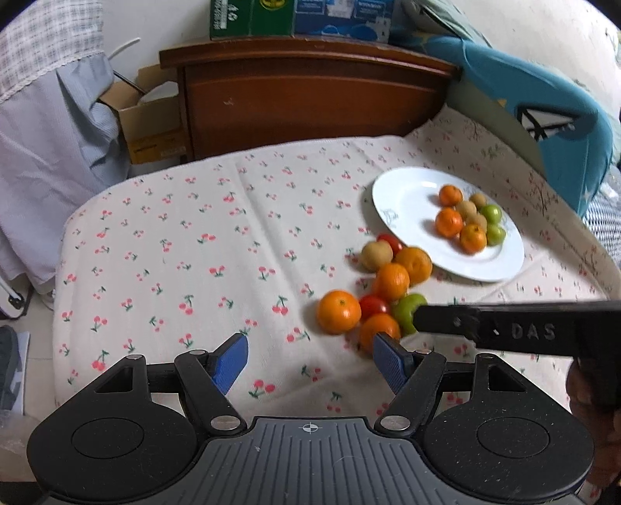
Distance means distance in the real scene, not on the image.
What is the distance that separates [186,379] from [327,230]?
23.0cm

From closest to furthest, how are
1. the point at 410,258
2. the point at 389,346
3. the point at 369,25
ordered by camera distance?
1. the point at 389,346
2. the point at 410,258
3. the point at 369,25

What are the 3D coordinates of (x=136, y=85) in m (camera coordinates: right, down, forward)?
(-0.475, -0.495, 0.562)

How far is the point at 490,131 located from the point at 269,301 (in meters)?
0.431

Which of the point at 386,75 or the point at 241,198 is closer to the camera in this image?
the point at 241,198

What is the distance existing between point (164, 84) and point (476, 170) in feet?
2.339

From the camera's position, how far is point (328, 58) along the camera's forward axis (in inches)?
13.55

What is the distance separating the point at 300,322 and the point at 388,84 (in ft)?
1.348

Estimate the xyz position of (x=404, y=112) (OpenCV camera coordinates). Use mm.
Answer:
(167, -278, 445)

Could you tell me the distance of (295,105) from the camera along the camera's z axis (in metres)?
0.396

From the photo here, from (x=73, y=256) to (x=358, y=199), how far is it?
33.4cm

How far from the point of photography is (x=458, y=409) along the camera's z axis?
60 millimetres

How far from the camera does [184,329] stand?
204 millimetres

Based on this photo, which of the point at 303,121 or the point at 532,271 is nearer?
the point at 532,271

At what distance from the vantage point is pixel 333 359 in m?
0.198

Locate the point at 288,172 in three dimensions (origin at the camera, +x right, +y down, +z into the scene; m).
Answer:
(-0.029, -0.121, 0.352)

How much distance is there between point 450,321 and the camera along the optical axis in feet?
0.498

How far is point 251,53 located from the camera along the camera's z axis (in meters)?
0.304

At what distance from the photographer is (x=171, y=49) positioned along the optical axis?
0.877 feet

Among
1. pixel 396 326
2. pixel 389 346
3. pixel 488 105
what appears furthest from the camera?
pixel 488 105

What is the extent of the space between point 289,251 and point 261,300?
6.1cm

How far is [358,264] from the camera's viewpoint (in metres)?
0.264

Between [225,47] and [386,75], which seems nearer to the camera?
[225,47]
